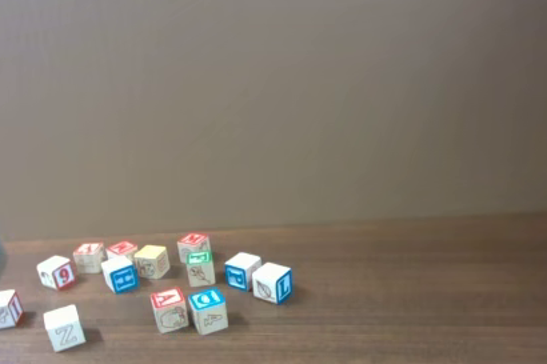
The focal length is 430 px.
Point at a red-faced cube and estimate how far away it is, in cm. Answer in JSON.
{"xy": [55, 270], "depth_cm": 52.1}
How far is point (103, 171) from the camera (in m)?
0.626
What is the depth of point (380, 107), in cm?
55.6
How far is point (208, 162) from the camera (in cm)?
60.8
